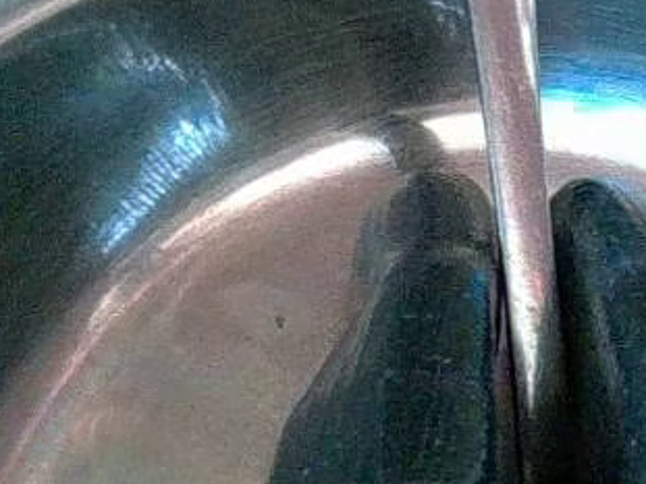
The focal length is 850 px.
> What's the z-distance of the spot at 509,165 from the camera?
86mm
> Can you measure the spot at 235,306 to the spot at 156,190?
20mm
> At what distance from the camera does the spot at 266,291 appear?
116mm
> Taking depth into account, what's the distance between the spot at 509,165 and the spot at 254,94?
58mm
